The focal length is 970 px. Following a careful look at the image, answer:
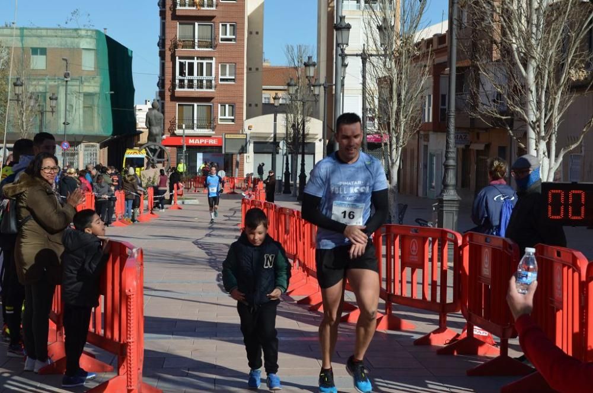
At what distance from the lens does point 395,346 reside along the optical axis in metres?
8.60

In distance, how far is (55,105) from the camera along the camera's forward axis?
69.4 metres

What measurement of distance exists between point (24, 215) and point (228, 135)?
6713cm

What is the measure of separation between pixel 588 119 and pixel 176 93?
49001mm

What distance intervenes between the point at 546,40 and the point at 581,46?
9.88m

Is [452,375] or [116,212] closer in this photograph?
[452,375]

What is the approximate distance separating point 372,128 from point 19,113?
23.1m

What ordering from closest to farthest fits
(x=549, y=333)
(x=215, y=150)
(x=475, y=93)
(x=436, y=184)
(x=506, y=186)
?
(x=549, y=333)
(x=506, y=186)
(x=475, y=93)
(x=436, y=184)
(x=215, y=150)

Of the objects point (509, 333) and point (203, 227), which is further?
point (203, 227)

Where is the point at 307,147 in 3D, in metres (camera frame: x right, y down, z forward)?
(0.87, -3.87, 76.31)

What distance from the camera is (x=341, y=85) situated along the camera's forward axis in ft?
98.7

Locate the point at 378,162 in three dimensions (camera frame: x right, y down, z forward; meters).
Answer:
(0.56, -0.23, 6.67)

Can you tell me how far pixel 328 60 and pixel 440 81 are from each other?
98.3ft

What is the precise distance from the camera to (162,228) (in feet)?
86.1

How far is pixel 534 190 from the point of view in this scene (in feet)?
25.8

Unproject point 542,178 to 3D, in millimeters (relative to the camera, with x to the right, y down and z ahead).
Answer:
(4904, -348, 19219)

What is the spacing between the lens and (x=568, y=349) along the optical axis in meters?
5.96

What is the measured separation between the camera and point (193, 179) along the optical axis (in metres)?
62.9

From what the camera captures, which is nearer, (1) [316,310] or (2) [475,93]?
(1) [316,310]

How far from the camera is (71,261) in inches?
262

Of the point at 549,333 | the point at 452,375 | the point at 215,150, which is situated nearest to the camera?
the point at 549,333

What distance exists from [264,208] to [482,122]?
24717 millimetres

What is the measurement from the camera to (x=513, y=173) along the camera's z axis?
8.09m
